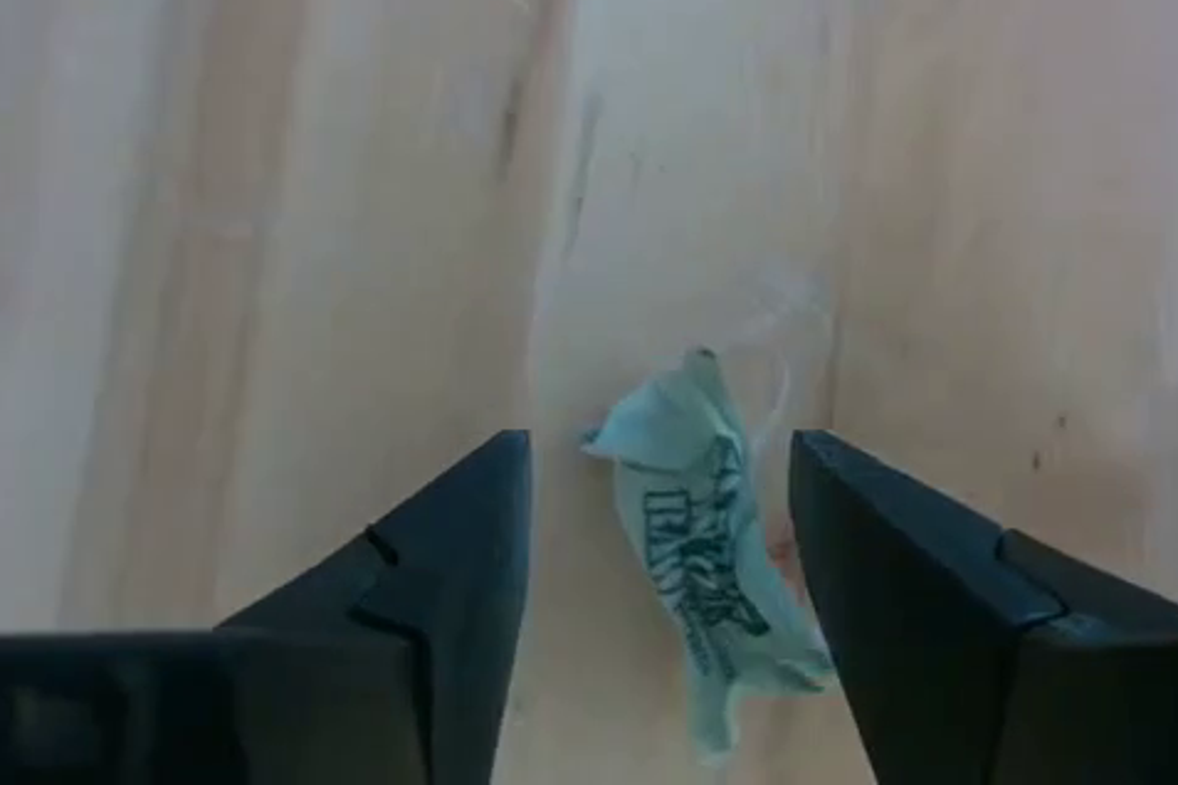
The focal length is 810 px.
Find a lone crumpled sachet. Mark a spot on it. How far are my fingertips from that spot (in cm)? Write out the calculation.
Where the fingertips would meet: at (679, 473), depth ≈ 10.9 cm
Lone crumpled sachet: at (695, 549), depth ≈ 11.0 cm
Forward = object depth - fingertip depth = 11.0 - 10.9 = 0.1 cm
Right of the fingertips ≈ 0.2 cm
Down from the fingertips ≈ 1.1 cm
Distance = √(forward² + right² + down²) = √(0.1² + 0.2² + 1.1²) = 1.1 cm
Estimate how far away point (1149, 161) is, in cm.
11.4
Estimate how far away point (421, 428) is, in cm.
12.3
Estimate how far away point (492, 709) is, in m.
0.084
